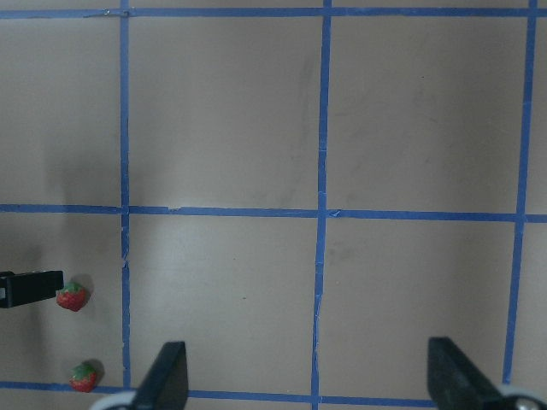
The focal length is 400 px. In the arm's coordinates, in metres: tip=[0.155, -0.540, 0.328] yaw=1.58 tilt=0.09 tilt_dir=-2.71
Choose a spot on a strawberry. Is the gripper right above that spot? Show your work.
Strawberry: pixel (71, 296)
Going straight down, the gripper lands at: (298, 247)
Error right in the picture ≈ -0.272 m
Error up in the picture ≈ -0.050 m
Picture right, in the arm's axes = (cos(yaw), sin(yaw)) = (cos(1.58), sin(1.58)) = (-0.009, 1.000)
Picture up, in the arm's axes = (-sin(yaw), cos(yaw)) = (-1.000, -0.009)
Move = error right · picture right + error up · picture up = -0.272 · (-0.009, 1.000) + (-0.050) · (-1.000, -0.009) = (0.052, -0.272) m
Target = tip + move = (0.155, -0.540) + (0.052, -0.272) = (0.207, -0.812) m
Length of the move = √(0.052² + (-0.272)²) = 0.277 m
Lined up (within 0.02 m)? 0.277 ≥ 0.02, so no
